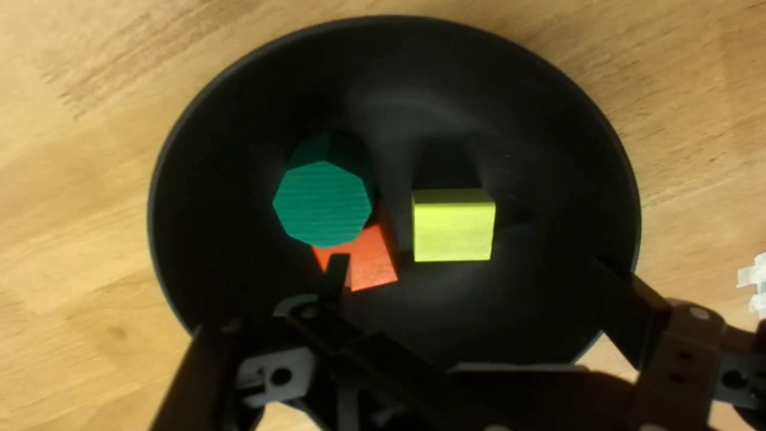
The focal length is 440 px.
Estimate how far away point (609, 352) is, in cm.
26.7
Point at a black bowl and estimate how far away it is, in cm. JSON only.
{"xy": [526, 126], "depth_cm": 17.8}
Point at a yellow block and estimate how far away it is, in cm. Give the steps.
Location: (453, 233)
Edges: (413, 225), (494, 224)
Apparent span = √((494 - 413)² + (225 - 224)²) = 81 px
Actual span ≈ 3.5 cm
Depth = focal length × actual span / apparent span = 440 × 3.5 / 81 = 19.0 cm
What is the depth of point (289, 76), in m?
0.15
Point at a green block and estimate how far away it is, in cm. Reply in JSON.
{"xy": [322, 204], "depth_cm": 17.3}
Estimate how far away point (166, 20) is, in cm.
17.8
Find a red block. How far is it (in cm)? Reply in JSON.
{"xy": [375, 263], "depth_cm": 19.8}
